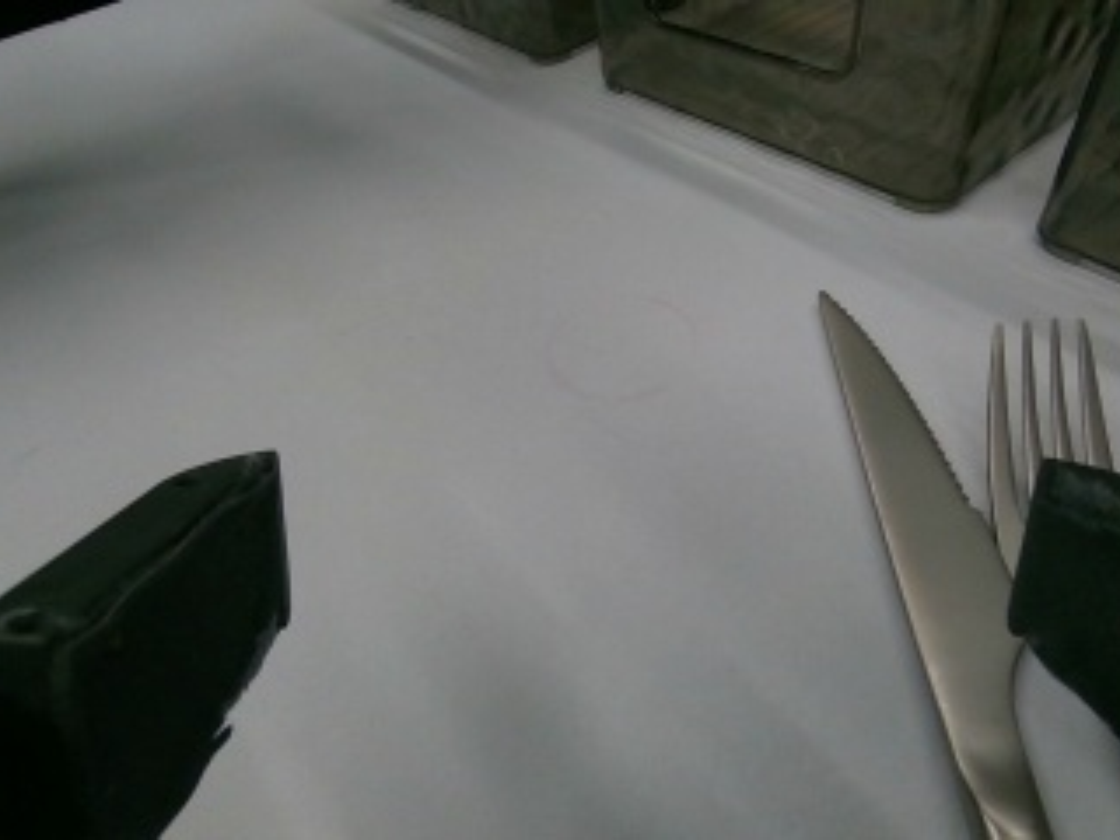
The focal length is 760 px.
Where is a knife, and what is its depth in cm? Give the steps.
Position in the image: (939, 537)
Endpoints: (896, 578), (996, 547)
Span in pixels = sqrt((996 - 896)**2 + (578 - 547)**2) = 105 px
Actual span ~ 2.1 cm
Distance from the camera = focal length * actual span / span in pixels = 760 * 2.1 / 105 = 15.2 cm
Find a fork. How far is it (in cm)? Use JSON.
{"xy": [1009, 484], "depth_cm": 15.8}
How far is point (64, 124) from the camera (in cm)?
36.3
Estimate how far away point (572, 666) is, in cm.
15.1
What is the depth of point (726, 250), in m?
0.22
